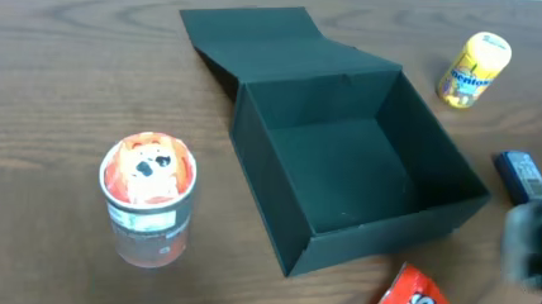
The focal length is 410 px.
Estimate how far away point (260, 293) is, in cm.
37.2
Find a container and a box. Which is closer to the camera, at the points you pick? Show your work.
Container: pixel (148, 170), depth ≈ 30.8 cm
Box: pixel (367, 186), depth ≈ 46.4 cm
Comparison: 30.8 < 46.4
Closer to the camera: container
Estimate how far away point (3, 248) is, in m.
0.35
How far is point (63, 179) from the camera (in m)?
0.40
